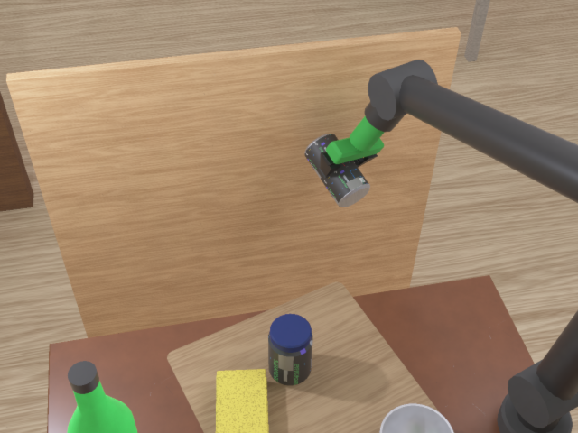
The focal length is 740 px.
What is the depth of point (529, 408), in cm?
98.5
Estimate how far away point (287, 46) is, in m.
1.24
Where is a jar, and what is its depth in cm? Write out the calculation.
Position in the image: (290, 349)
Opposite edges: (268, 349), (312, 349)
Apparent span = 312 - 268 = 44 px
Physical span ≈ 6.2 cm
Distance from the camera = focal length * physical span / apparent span = 740 * 6.2 / 44 = 104.3 cm
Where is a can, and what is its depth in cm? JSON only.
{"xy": [342, 178], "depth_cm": 128.2}
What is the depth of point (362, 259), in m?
1.66
